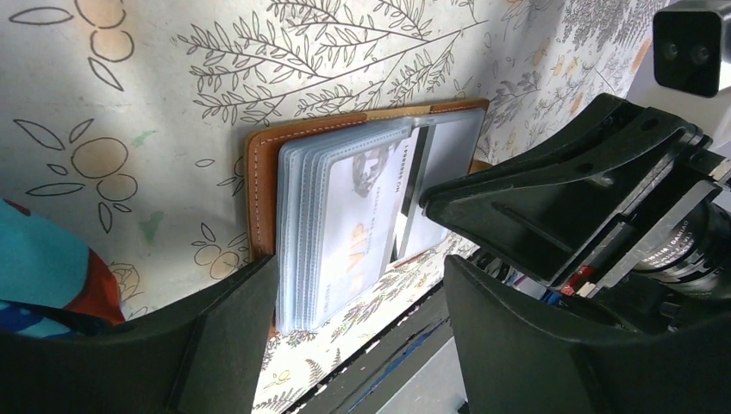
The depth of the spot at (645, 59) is 49.8 centimeters.
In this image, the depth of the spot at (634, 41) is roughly 40.0 centimeters.
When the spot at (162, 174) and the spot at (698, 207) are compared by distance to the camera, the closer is the spot at (162, 174).
